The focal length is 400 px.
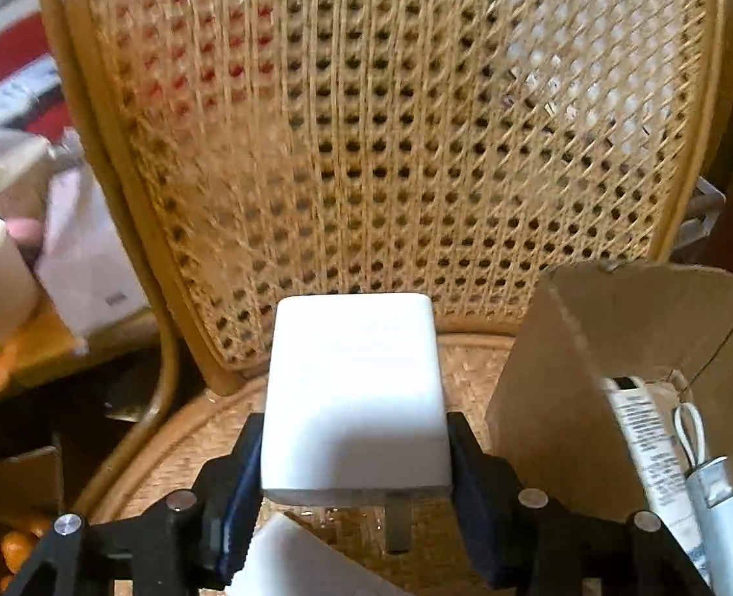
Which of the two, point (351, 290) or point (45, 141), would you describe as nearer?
point (351, 290)

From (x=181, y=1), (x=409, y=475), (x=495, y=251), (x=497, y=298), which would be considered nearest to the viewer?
(x=409, y=475)

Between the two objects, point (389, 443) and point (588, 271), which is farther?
point (588, 271)

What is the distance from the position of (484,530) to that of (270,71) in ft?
0.623

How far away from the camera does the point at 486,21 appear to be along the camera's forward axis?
158 mm

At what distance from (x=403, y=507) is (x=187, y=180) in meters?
0.169

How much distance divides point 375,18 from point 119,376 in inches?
18.58

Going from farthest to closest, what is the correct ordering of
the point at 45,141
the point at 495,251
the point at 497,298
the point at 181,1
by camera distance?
the point at 45,141 → the point at 497,298 → the point at 495,251 → the point at 181,1

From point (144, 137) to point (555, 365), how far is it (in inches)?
8.12

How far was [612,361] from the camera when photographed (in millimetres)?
205

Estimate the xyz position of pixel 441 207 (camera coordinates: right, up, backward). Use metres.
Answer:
(0.041, 0.051, -0.218)

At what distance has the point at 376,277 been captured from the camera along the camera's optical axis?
24.0cm

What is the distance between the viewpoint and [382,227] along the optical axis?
0.221 meters

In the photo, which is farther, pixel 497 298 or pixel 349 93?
pixel 497 298

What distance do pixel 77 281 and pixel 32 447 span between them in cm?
27.0

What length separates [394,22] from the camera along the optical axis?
15.5cm

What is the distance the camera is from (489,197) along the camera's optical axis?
0.215m

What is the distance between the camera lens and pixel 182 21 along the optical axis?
0.446 ft

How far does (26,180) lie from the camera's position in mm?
332

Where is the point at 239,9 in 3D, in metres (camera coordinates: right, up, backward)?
(-0.056, 0.131, -0.140)

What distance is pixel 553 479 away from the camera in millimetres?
141

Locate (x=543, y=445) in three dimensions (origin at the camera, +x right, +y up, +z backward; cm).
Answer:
(7.6, -6.2, -15.1)

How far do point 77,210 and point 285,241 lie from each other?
175mm
